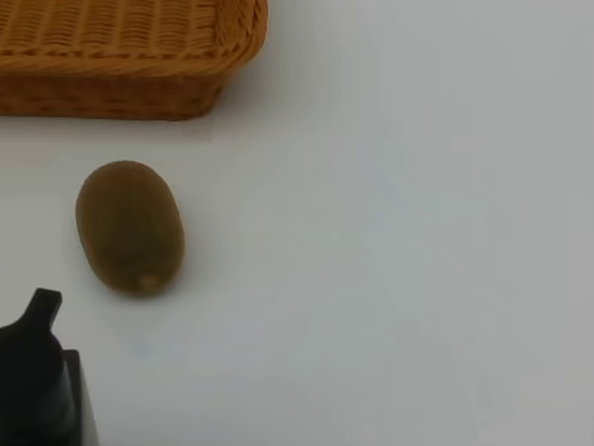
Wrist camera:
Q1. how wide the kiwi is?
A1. About 0.05 m

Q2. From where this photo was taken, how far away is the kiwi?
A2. About 0.44 m

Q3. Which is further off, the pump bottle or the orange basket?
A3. The orange basket

